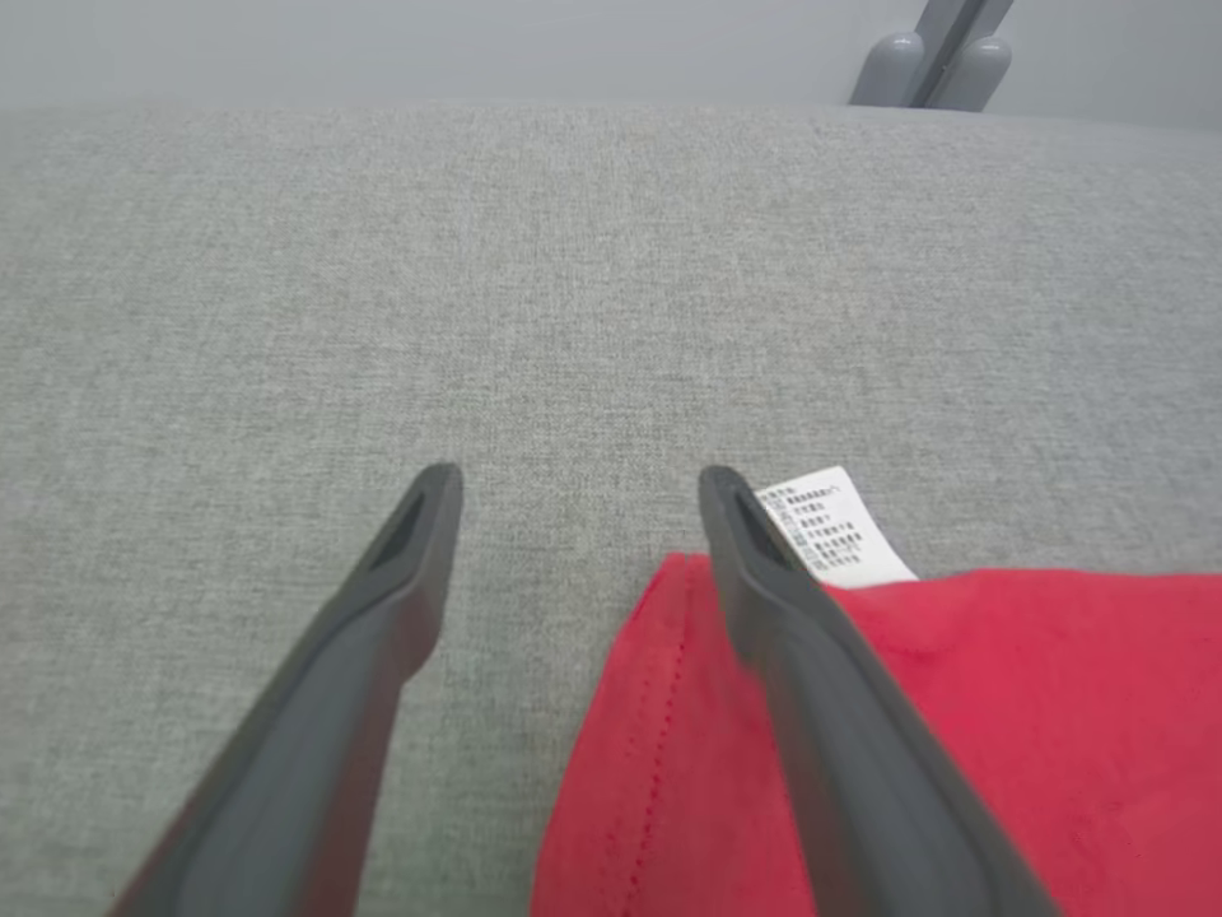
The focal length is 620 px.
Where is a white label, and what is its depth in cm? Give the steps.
Pixel: (822, 526)
Edge pixels: (797, 477), (869, 585)
Size in pixels = √((869 − 797)² + (585 − 477)²) = 130 px
Physical size ≈ 2.8 cm
Depth = focal length × physical size / size in pixels = 620 × 2.8 / 130 = 13.4 cm
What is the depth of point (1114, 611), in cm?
12.7
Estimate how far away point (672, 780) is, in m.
0.116
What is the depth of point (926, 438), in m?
0.151
